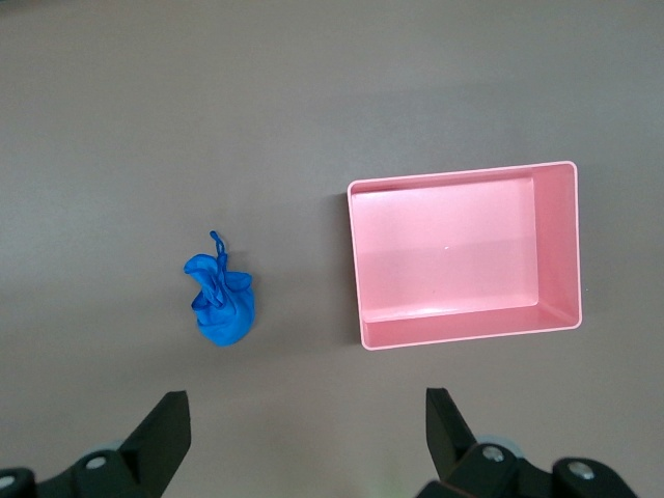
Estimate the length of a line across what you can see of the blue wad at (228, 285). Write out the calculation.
Actual size ≈ 8.0 cm
Edge pixels: (200, 292), (252, 281)
Size in the image = sqrt((252 - 200)^2 + (292 - 281)^2) = 53 px
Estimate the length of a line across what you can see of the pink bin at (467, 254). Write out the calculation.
Actual size ≈ 32.4 cm
Edge pixels: (355, 266), (578, 245)
Size in the image = sqrt((578 - 355)^2 + (266 - 245)^2) = 224 px
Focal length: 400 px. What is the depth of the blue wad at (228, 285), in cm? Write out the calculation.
Depth = focal length * actual size / size in the image = 400 * 8.0 / 53 = 60.4 cm
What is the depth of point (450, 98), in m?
0.62
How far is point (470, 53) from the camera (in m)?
0.61
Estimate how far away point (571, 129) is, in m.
0.63
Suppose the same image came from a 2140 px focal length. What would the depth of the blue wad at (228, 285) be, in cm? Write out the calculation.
Depth = focal length * actual size / size in the image = 2140 * 8.0 / 53 = 323.0 cm
